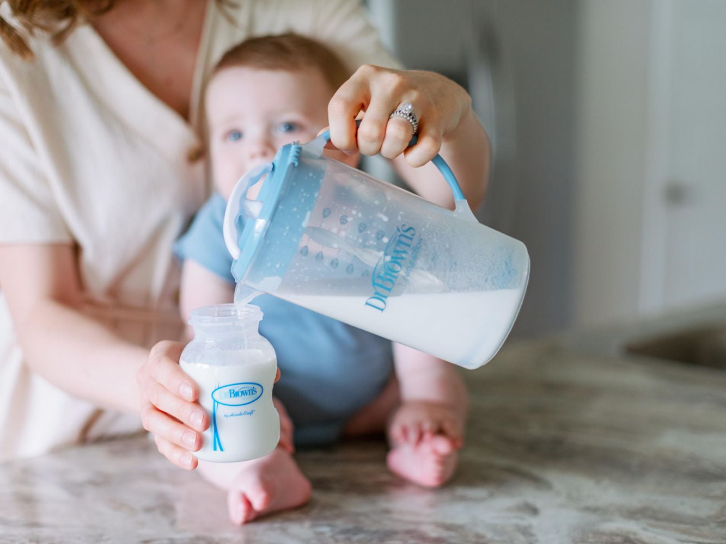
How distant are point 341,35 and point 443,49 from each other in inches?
54.5

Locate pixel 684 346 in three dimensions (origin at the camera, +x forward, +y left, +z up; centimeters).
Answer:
(162, -72, -17)

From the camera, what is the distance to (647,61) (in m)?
3.74

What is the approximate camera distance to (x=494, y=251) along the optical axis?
26.4 inches

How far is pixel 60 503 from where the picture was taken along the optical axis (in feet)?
2.74

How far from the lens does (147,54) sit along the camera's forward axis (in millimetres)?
1046

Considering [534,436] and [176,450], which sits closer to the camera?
[176,450]

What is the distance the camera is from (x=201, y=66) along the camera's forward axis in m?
1.05

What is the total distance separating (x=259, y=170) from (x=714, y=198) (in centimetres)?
387

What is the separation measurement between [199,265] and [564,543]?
0.56 meters

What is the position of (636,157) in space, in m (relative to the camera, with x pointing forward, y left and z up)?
(3.74, -1.41, 0.59)

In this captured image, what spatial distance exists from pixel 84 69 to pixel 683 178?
3561 millimetres

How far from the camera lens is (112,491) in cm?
87

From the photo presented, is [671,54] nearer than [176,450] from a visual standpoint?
No

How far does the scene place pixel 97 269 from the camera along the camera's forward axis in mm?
1009

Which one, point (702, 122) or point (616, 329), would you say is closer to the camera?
point (616, 329)

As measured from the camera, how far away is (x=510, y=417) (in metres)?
1.17

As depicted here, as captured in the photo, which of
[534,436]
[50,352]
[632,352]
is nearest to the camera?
[50,352]

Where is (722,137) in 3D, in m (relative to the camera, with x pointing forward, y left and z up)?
(3.89, -1.92, 0.72)

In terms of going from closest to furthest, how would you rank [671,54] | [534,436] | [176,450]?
[176,450], [534,436], [671,54]

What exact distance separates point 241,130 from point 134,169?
0.18 m

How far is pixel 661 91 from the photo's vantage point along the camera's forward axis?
3.77 m

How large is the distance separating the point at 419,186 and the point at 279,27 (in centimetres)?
36
